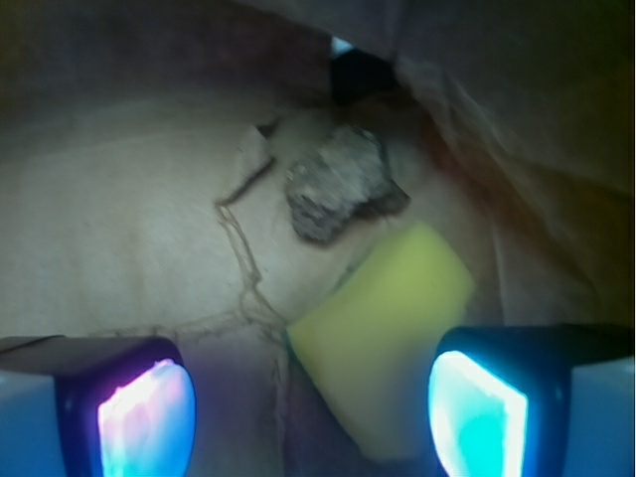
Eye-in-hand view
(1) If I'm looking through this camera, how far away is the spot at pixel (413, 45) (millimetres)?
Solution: 68 mm
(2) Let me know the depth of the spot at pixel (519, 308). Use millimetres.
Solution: 96 mm
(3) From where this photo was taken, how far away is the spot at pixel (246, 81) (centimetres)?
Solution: 11 cm
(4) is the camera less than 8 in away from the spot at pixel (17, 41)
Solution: yes
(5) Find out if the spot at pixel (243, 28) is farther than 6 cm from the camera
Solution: yes
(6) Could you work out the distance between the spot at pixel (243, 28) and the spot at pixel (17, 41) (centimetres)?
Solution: 7 cm
